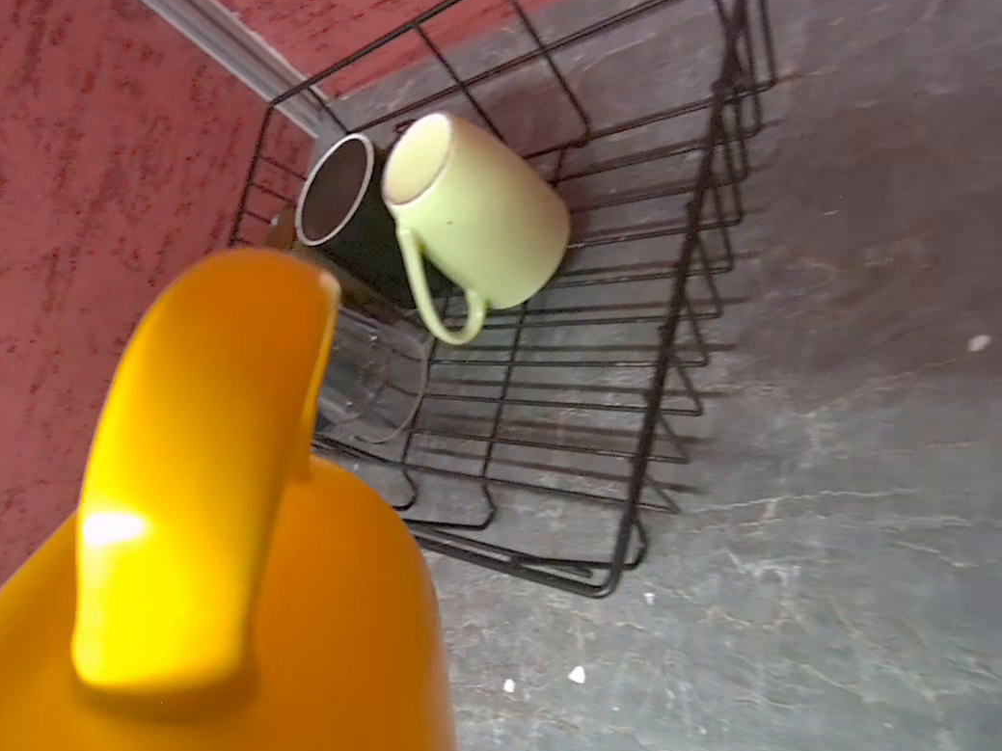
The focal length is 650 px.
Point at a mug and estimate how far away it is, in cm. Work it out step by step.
Position in the image: (481, 217)
Endpoints: (404, 264), (528, 166)
Size in the image = √((528 - 404)² + (264 - 166)²) = 158 px
Actual size ≈ 9.3 cm
Distance = focal length · actual size / size in the image = 650 · 9.3 / 158 = 38.3 cm
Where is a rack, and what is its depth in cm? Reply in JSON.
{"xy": [539, 453], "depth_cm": 43.5}
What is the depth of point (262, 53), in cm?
76.2
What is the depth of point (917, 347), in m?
0.300
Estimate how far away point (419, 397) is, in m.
0.492
